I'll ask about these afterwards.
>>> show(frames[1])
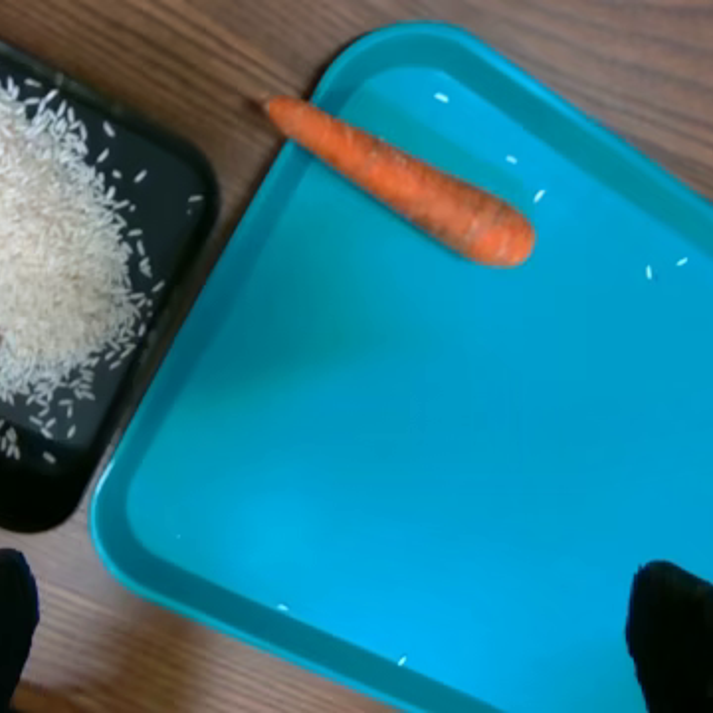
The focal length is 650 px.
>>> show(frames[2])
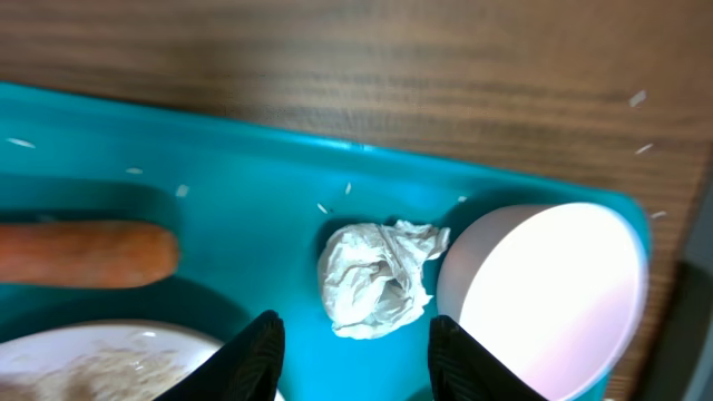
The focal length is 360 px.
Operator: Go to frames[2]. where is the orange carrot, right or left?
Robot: left
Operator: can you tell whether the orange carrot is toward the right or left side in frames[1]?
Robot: right
